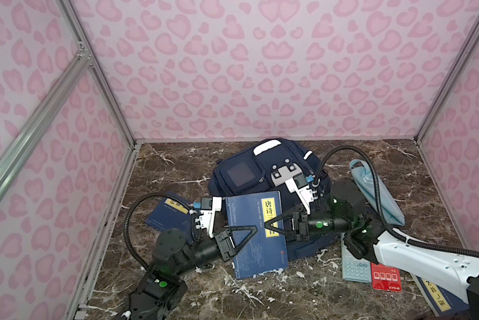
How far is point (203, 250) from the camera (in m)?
0.653
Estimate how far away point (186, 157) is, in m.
1.184
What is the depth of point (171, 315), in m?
0.819
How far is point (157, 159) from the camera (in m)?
1.177
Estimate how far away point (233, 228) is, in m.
0.694
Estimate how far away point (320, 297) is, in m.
0.845
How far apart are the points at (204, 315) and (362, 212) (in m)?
0.511
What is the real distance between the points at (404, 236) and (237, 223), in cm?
35.1
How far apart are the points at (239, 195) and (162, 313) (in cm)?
28.4
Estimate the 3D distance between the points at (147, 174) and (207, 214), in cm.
54.8
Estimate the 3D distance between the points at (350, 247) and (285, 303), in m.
0.307
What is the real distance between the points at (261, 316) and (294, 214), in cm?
32.9
